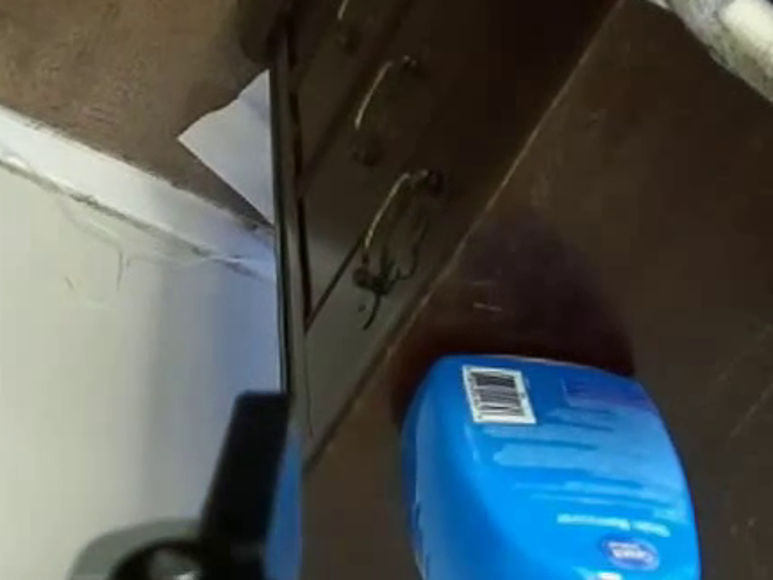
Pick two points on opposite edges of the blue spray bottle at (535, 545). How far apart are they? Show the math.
True size ≈ 10.9 cm
Edge pixels: (417, 563), (694, 521)
Apparent size = √((694 − 417)² + (563 − 521)²) = 280 px
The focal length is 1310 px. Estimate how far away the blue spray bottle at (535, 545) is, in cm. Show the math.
Depth = focal length × true size / apparent size = 1310 × 10.9 / 280 = 51.0 cm
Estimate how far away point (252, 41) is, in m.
1.283
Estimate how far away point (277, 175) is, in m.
0.954
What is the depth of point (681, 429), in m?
0.606
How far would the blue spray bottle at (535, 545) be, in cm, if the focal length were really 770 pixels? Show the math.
Depth = focal length × true size / apparent size = 770 × 10.9 / 280 = 30.0 cm
